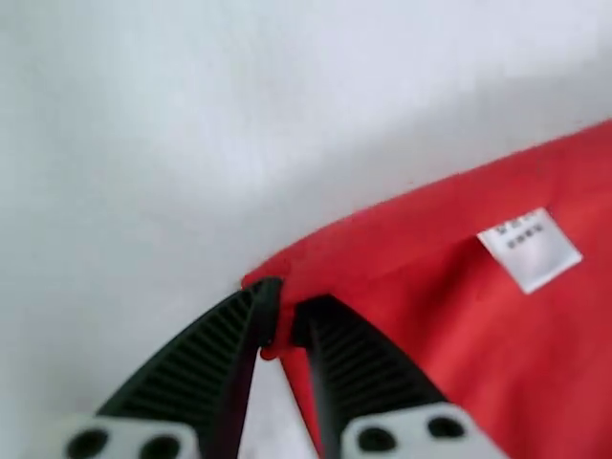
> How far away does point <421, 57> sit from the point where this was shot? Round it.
Estimated at 13 centimeters.
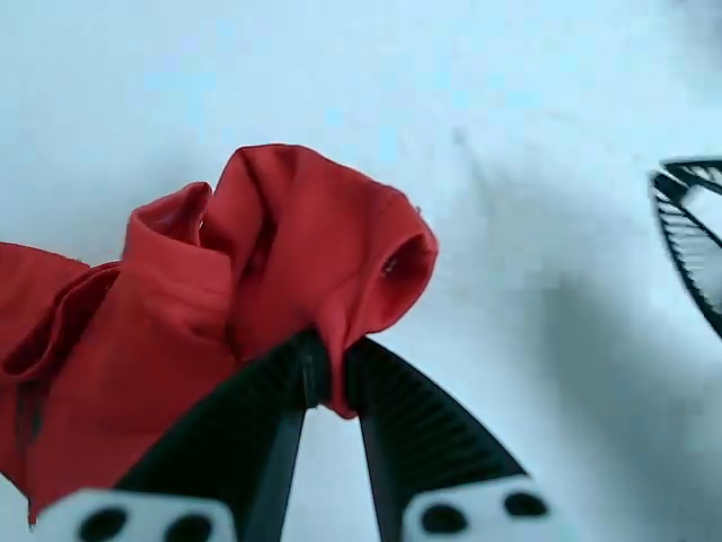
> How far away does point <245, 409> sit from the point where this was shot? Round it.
Estimated at 10 centimeters.
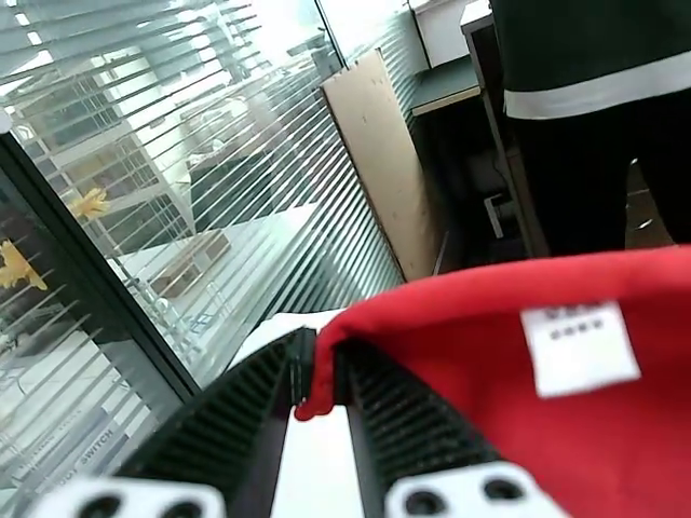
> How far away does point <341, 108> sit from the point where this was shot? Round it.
Estimated at 129 centimeters.
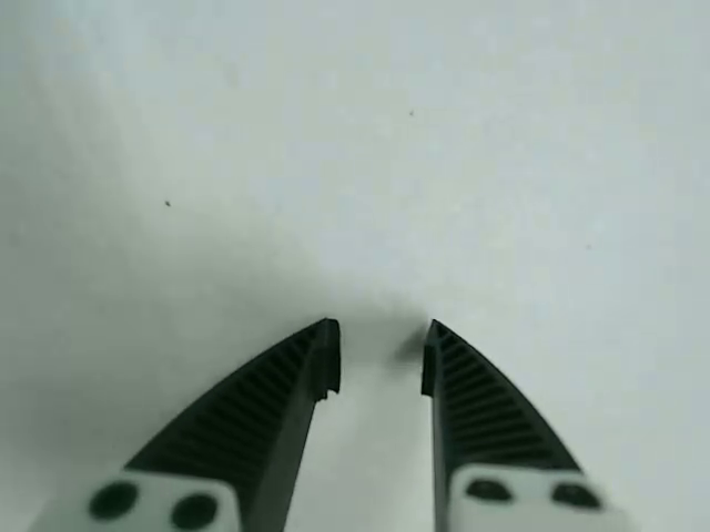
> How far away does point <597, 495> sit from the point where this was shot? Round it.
Estimated at 8 centimeters.
